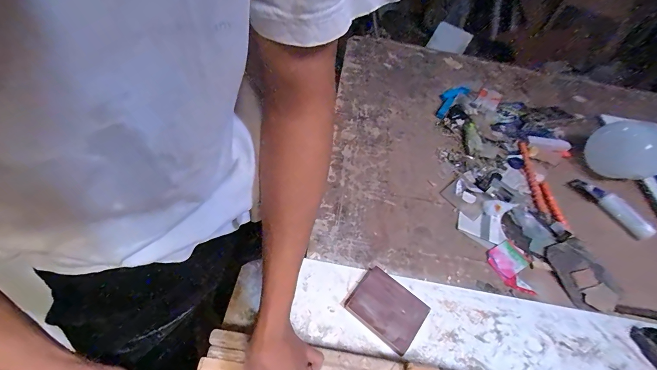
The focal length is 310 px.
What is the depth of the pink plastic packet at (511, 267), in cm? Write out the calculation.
Opposite edges: (496, 245), (535, 294)
True span ~ 12.2 cm
Span in the image = sqrt((535 - 496)**2 + (294 - 245)**2) = 63 px
Distance from the camera = focal length * true span / span in the image = 310 * 12.2 / 63 = 60.0 cm
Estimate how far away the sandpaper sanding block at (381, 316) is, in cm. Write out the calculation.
Opposite edges: (356, 285), (417, 333)
True span ~ 12.8 cm
Span in the image = sqrt((417 - 356)**2 + (333 - 285)**2) = 78 px
Distance from the camera = focal length * true span / span in the image = 310 * 12.8 / 78 = 50.9 cm
